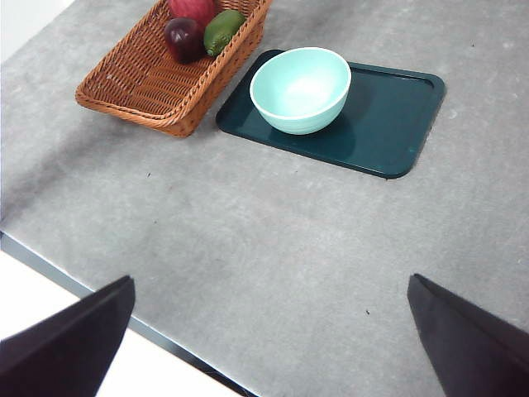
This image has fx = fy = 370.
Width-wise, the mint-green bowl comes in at 121 mm.
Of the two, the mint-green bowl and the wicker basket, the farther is the wicker basket.
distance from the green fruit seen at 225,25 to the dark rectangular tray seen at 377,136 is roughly 272 mm
